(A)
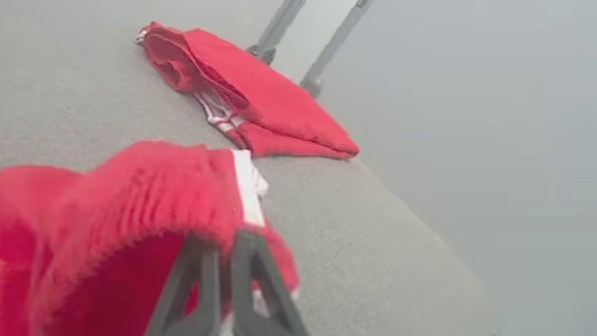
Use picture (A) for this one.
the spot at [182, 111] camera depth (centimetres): 46.2
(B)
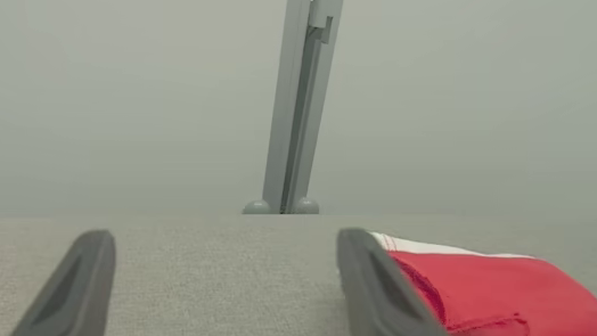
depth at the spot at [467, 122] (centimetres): 86.6
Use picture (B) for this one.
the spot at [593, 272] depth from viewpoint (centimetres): 46.1
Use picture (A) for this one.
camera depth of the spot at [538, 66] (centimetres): 110.8
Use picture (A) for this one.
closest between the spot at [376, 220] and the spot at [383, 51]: spot at [376, 220]
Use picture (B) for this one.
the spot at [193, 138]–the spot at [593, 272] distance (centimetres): 49.7
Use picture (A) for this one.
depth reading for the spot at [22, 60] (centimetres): 37.8
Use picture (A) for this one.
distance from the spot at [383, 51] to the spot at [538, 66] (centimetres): 30.5
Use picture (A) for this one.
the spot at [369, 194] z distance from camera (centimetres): 57.4
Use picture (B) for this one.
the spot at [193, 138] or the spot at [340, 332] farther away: spot at [193, 138]
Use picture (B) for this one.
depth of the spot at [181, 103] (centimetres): 73.8
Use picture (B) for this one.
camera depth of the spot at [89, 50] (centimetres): 68.1
